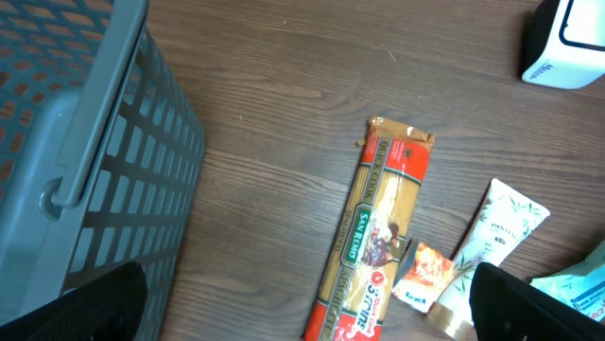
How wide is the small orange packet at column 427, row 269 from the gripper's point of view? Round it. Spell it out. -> Six centimetres.
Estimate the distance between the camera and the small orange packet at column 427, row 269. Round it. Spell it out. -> Thirty-seven centimetres.
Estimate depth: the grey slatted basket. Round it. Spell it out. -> Sixteen centimetres.
